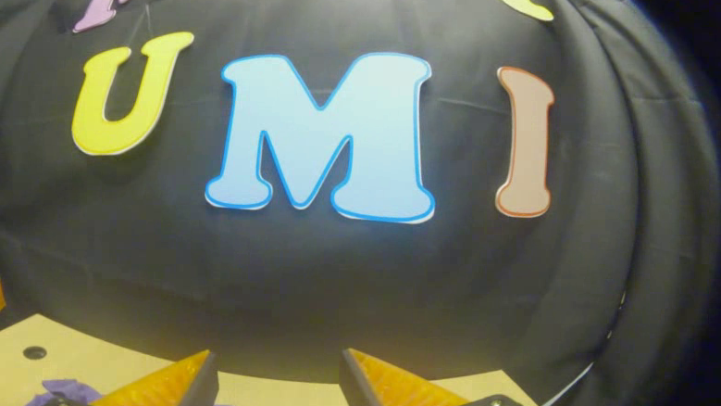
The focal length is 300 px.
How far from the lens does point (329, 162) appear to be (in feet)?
1.45

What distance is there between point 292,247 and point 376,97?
29.6 cm

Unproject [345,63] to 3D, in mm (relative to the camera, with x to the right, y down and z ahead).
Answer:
(-10, -267, 455)

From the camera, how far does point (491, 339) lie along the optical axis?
0.50 meters

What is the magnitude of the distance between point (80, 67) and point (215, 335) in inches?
30.37

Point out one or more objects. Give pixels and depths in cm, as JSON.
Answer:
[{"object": "black cloth wall", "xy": [279, 277], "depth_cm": 43.9}]

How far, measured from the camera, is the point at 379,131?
442 mm

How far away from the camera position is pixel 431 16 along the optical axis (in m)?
0.47

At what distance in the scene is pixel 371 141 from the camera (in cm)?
44.2

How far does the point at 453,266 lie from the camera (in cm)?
47.1

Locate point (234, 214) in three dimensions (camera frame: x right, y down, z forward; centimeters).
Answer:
(-19.7, 2.0, 43.6)

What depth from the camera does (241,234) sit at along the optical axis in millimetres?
435

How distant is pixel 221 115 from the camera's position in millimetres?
443

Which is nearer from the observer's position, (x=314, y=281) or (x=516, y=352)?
(x=314, y=281)

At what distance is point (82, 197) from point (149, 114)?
0.808 ft

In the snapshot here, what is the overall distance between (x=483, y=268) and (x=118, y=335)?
742mm
